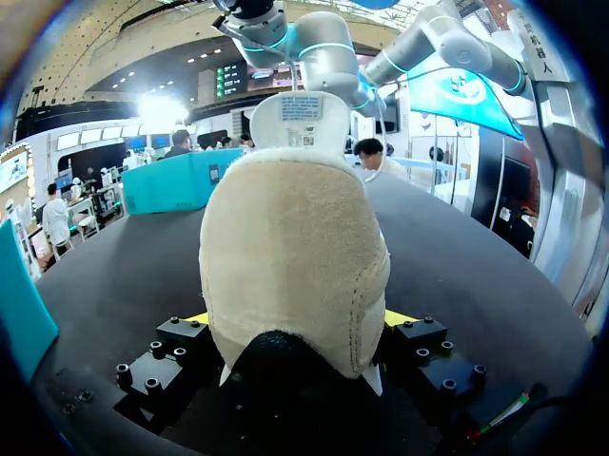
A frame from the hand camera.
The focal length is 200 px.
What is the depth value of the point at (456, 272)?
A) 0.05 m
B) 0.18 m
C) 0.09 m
B)
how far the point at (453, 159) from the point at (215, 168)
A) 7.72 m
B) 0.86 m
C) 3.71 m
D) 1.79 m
C)
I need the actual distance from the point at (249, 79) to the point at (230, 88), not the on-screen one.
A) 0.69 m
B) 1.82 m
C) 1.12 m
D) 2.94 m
A)
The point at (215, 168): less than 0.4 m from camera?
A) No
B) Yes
A)
